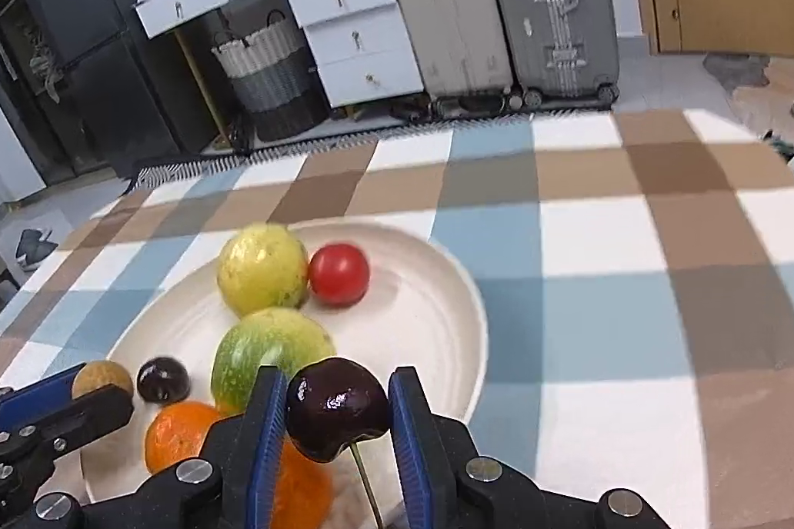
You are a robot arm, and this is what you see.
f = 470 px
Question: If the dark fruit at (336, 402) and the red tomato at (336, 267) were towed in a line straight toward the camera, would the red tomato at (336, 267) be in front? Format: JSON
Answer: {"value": "no"}

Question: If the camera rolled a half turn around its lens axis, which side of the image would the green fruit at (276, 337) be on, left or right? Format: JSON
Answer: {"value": "right"}

